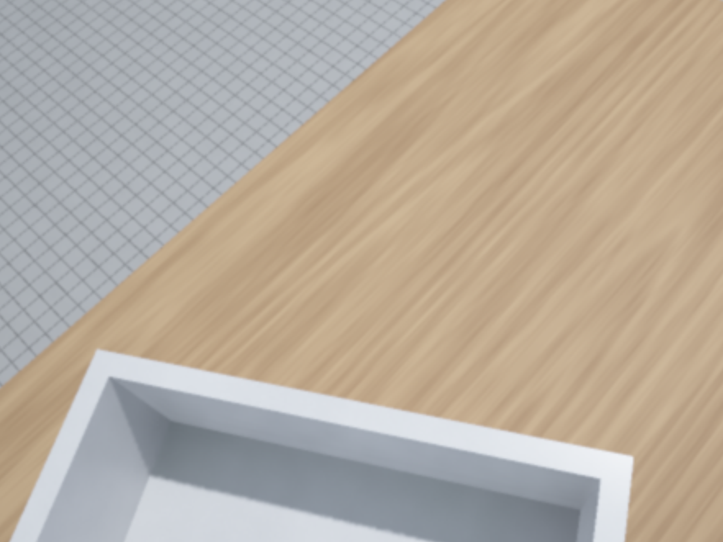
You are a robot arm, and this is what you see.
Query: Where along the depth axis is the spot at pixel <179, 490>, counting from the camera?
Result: 25 centimeters
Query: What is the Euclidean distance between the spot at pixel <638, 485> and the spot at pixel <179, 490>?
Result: 16 centimeters
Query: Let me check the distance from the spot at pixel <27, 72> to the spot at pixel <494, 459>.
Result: 180 centimeters
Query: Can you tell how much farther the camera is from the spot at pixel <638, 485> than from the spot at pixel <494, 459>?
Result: 3 centimeters
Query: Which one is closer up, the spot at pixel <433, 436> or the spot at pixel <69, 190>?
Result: The spot at pixel <433, 436>
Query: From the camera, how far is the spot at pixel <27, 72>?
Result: 172 centimeters
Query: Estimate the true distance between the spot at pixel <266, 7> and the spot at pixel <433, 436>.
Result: 166 centimeters
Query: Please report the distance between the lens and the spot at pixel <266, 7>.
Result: 170 centimeters
